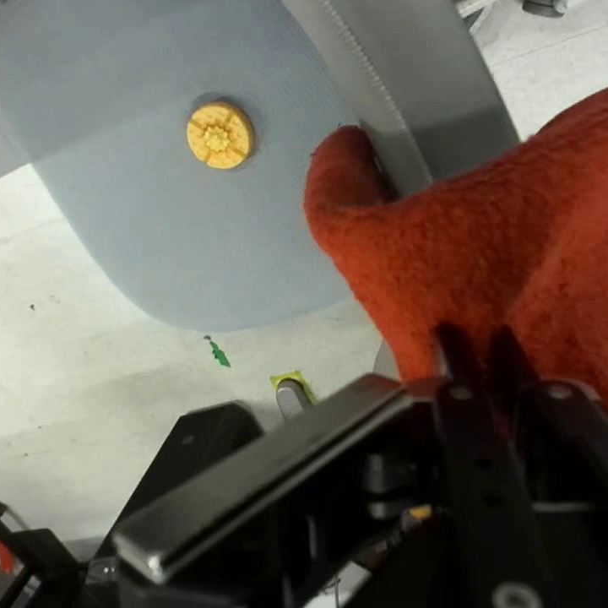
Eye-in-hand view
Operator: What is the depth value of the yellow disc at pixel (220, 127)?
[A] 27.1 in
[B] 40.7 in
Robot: [A]
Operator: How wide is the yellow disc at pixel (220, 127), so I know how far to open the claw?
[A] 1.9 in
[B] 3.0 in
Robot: [B]
